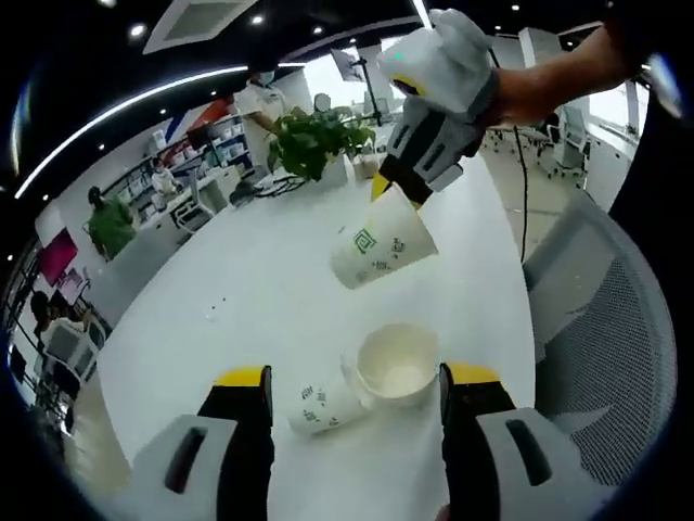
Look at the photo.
<question>Which one is more in the foreground, the spot at (416, 435) or the spot at (172, 164)? Reply in plain English.</question>
<answer>The spot at (416, 435) is closest.</answer>
<question>Quick one: depth of the spot at (219, 144)? Reply in plain English.</question>
<answer>Its depth is about 372 cm.</answer>
<question>In this picture, how far from the camera is the spot at (244, 114)? Reply in plain English.</question>
<answer>Looks like 121 cm.</answer>
<question>distance from camera to the spot at (350, 403)? Reply in plain English.</question>
<answer>The spot at (350, 403) sits about 20 cm away.</answer>
<question>Range to the spot at (334, 140)? Reply in plain English.</question>
<answer>Somewhere near 68 cm.</answer>
<question>What depth would a depth sensor at the camera report for the spot at (188, 161)? Reply in plain English.</question>
<answer>It's about 366 cm away.</answer>
<question>How long would a straight line from the spot at (188, 161) to the spot at (172, 164) be? Reply in plain English.</question>
<answer>My estimate is 39 cm.</answer>
